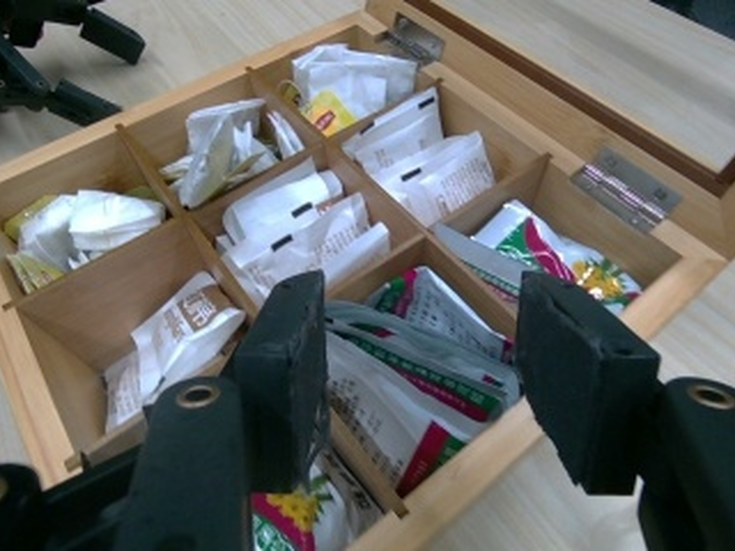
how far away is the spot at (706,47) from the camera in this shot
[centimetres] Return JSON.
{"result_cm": 38.3}
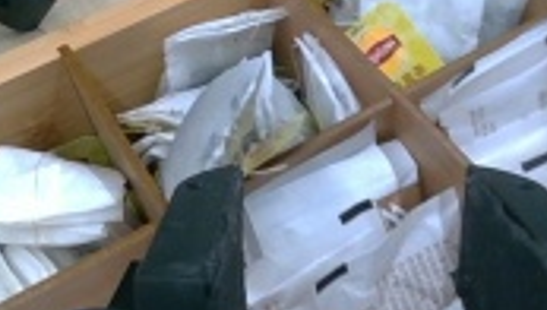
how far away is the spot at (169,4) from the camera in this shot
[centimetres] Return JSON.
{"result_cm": 21.5}
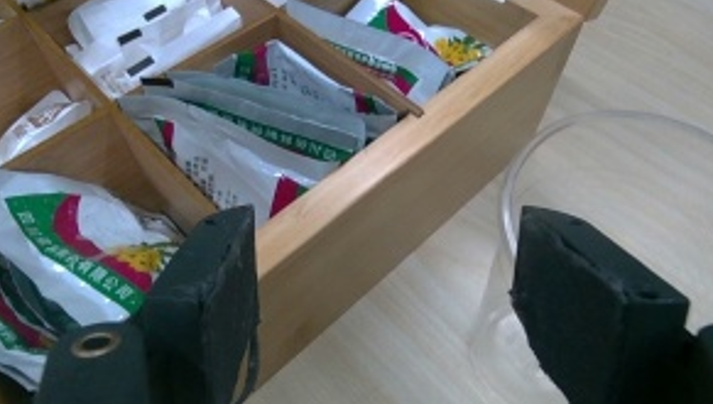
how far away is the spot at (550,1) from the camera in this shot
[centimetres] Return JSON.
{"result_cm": 20.2}
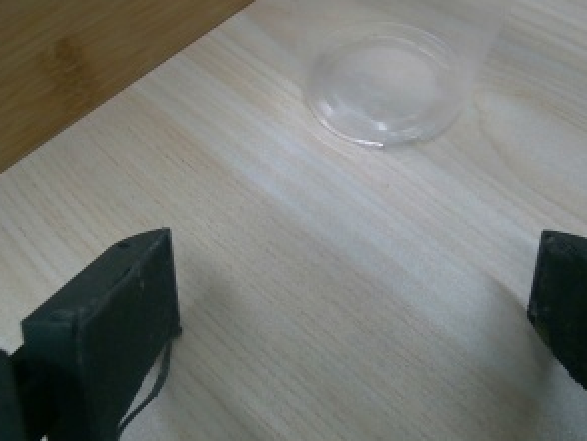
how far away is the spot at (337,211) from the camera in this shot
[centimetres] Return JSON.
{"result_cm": 11.5}
